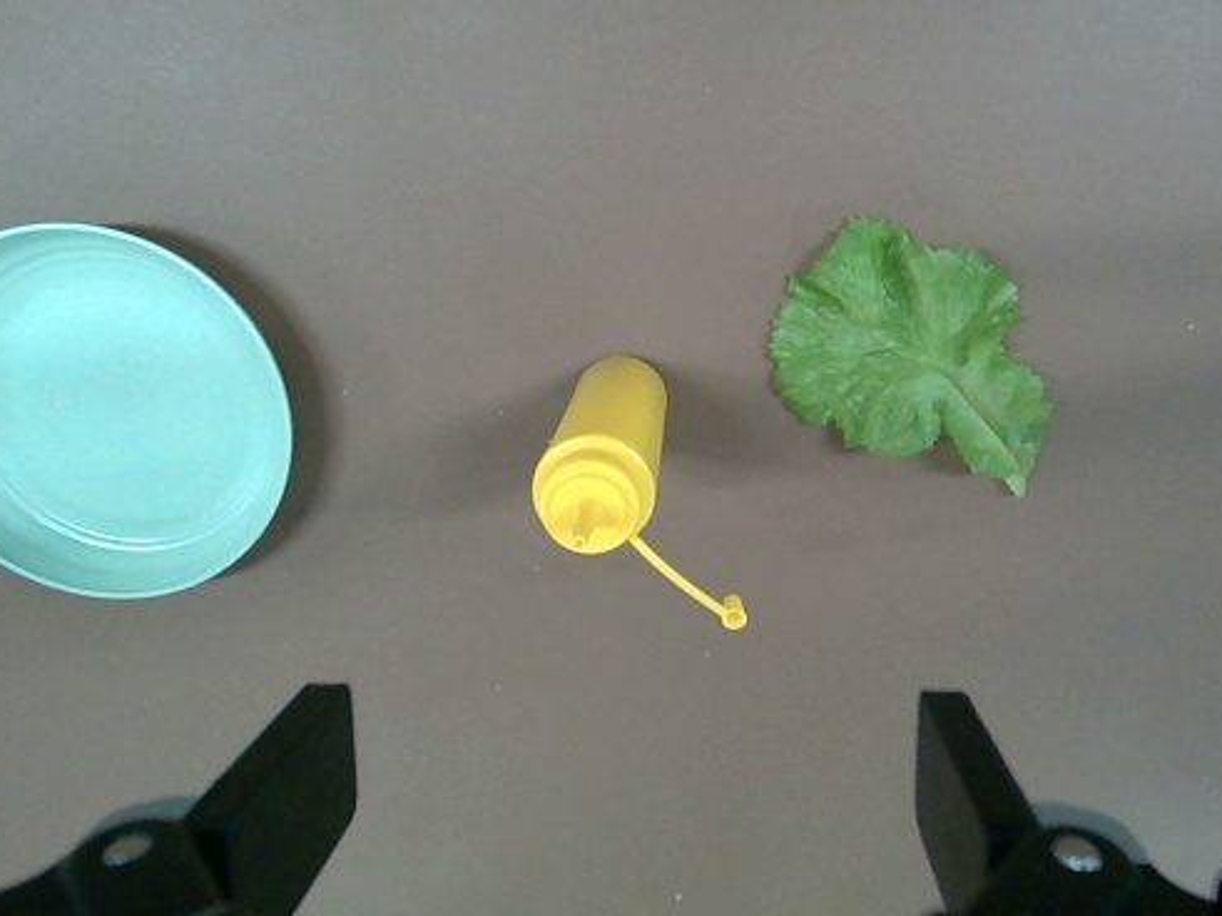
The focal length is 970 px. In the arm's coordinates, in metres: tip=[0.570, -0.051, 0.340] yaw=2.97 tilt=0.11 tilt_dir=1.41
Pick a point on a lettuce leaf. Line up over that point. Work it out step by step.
Lettuce leaf: pixel (887, 347)
Spot straight below the gripper: (678, 328)
Offset right in the image ≈ 0.106 m
Offset up in the image ≈ -0.010 m
Image right, in the arm's axes = (cos(yaw), sin(yaw)) = (cos(2.97), sin(2.97)) = (-0.985, 0.171)
Image up, in the arm's axes = (-sin(yaw), cos(yaw)) = (-0.171, -0.985)
Move = offset right × image right + offset up × image up = 0.106 × (-0.985, 0.171) + (-0.010) × (-0.171, -0.985) = (-0.103, 0.028) m
Goal = tip + move = (0.570, -0.051) + (-0.103, 0.028) = (0.467, -0.023) m
Distance to move = √((-0.103)² + 0.028²) = 0.107 m
Lined up before the move (within 0.02 m)? 0.107 ≥ 0.02, so no
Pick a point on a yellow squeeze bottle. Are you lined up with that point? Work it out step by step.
Yellow squeeze bottle: pixel (593, 489)
Spot straight below the gripper: (678, 328)
Offset right in the image ≈ -0.029 m
Offset up in the image ≈ -0.031 m
Image right, in the arm's axes = (cos(yaw), sin(yaw)) = (cos(2.97), sin(2.97)) = (-0.985, 0.171)
Image up, in the arm's axes = (-sin(yaw), cos(yaw)) = (-0.171, -0.985)
Move = offset right × image right + offset up × image up = -0.029 × (-0.985, 0.171) + (-0.031) × (-0.171, -0.985) = (0.034, 0.026) m
Goal = tip + move = (0.570, -0.051) + (0.034, 0.026) = (0.604, -0.025) m
Distance to move = √(0.034² + 0.026²) = 0.043 m
Lined up (within 0.02 m)? 0.043 ≥ 0.02, so no
